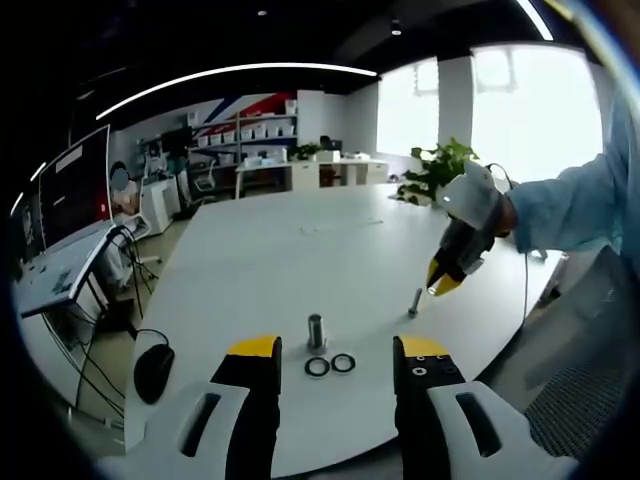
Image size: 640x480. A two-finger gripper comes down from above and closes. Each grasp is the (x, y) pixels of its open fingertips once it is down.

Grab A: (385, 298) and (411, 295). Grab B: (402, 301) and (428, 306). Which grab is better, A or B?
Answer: B

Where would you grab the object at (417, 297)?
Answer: [[404, 308], [426, 298]]

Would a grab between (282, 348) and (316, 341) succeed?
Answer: No

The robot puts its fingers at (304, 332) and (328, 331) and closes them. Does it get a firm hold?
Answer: Yes

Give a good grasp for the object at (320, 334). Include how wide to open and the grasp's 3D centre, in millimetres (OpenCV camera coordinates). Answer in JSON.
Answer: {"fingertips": [[297, 342], [333, 322]], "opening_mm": 61, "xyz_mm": [-26, 123, 279]}

